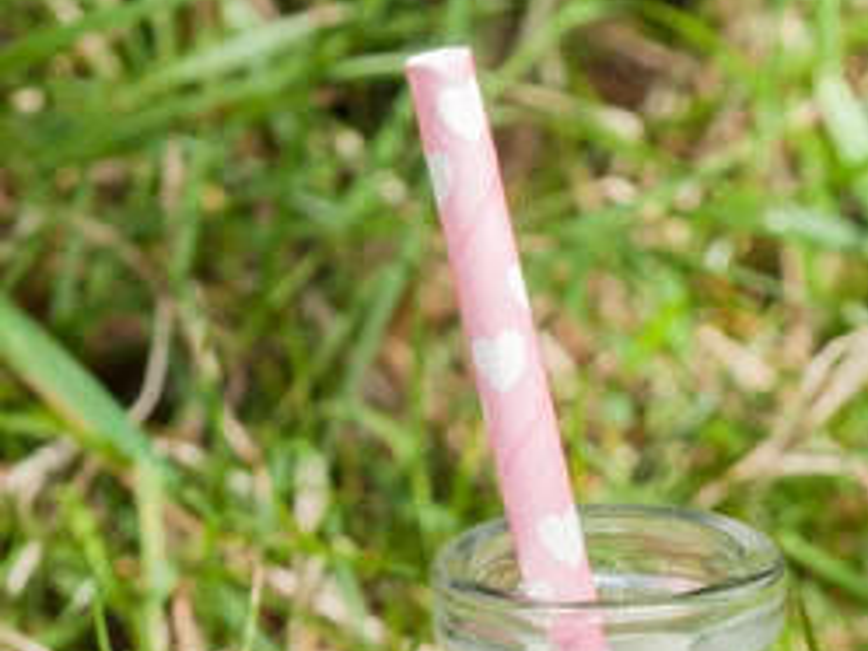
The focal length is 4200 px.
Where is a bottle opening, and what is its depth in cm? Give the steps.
Position in the image: (635, 593)
Endpoints: (435, 603), (785, 586)
Apparent span = √((785 - 435)² + (603 - 586)²) = 350 px
Physical span ≈ 3.8 cm
Depth = focal length × physical span / apparent span = 4200 × 3.8 / 350 = 45.6 cm
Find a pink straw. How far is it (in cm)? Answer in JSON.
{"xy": [519, 425], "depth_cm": 46.9}
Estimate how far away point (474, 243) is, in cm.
46.7
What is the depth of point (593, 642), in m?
0.456
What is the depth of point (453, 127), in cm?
46.4
